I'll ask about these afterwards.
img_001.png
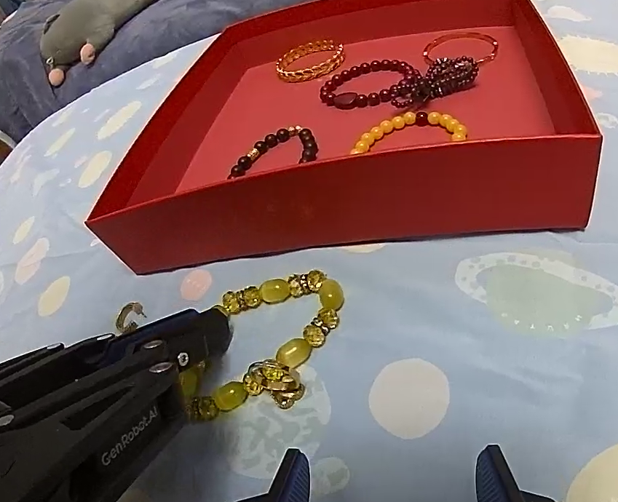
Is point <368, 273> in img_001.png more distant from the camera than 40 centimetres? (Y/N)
N

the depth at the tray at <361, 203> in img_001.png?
18.4 centimetres

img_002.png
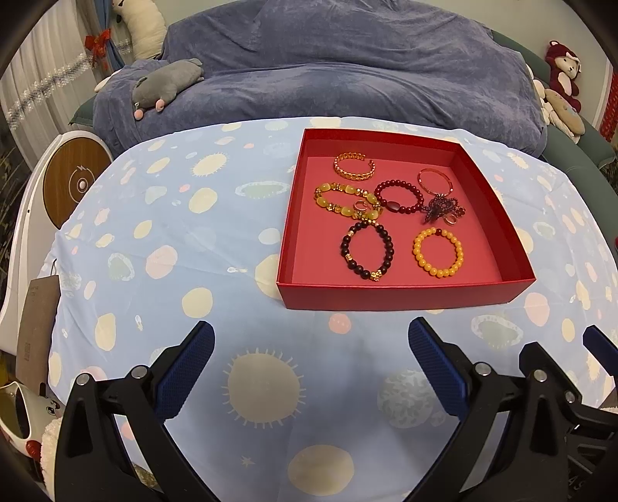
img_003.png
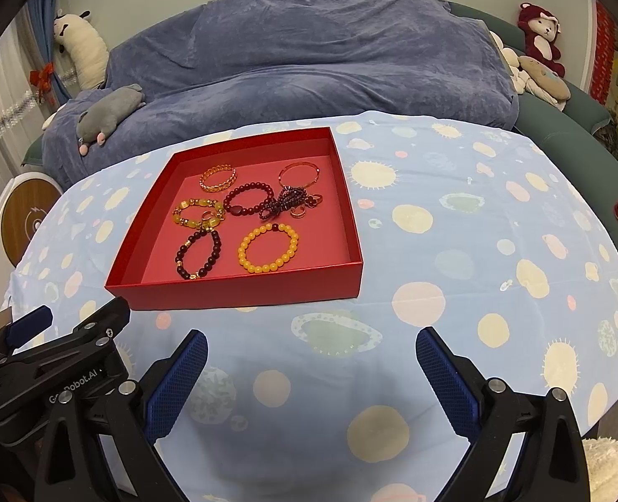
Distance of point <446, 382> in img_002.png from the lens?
6.4 centimetres

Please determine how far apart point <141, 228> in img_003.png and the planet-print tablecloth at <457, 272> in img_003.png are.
35.0 centimetres

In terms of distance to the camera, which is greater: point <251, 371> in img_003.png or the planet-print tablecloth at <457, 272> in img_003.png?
the planet-print tablecloth at <457, 272> in img_003.png

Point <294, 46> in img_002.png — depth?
86.2 centimetres

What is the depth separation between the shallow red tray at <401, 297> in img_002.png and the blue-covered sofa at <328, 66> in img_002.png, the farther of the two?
66.6 centimetres

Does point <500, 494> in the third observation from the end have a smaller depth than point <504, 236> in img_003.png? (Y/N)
Y

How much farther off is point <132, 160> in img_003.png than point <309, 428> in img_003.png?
32.4 centimetres

